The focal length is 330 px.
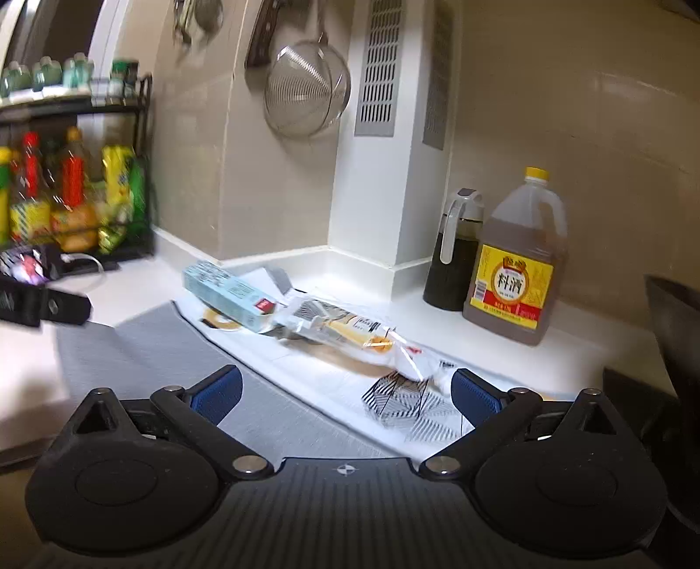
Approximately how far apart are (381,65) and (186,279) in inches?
17.89

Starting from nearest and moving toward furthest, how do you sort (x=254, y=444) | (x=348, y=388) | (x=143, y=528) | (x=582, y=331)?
(x=143, y=528)
(x=254, y=444)
(x=348, y=388)
(x=582, y=331)

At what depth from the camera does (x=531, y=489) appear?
45 mm

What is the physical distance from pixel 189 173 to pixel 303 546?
0.560m

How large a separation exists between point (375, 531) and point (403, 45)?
585 millimetres

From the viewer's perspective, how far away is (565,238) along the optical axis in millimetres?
391

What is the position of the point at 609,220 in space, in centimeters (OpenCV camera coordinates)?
(42.6, -11.7, 39.7)

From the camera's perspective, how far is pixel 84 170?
0.453 meters

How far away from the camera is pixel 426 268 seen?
599 millimetres

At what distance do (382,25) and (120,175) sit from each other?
56.5 cm

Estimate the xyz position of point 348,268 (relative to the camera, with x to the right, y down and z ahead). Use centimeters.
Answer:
(0.3, -4.2, 57.6)

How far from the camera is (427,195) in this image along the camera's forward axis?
21.22 inches

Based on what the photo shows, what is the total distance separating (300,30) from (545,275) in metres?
0.508

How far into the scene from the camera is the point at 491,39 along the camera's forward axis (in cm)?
43.8

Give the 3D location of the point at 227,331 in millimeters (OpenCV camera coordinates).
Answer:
(-141, 45, 366)

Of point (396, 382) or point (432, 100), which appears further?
point (432, 100)

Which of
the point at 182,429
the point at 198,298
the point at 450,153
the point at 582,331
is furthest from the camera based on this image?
the point at 450,153

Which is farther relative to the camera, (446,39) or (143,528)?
(446,39)

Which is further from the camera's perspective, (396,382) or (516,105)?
(516,105)

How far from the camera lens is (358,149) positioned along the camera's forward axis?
0.521 metres

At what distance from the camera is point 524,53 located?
1.339 feet

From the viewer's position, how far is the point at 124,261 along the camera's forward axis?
57.5 centimetres

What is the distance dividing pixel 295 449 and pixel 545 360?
0.362 metres
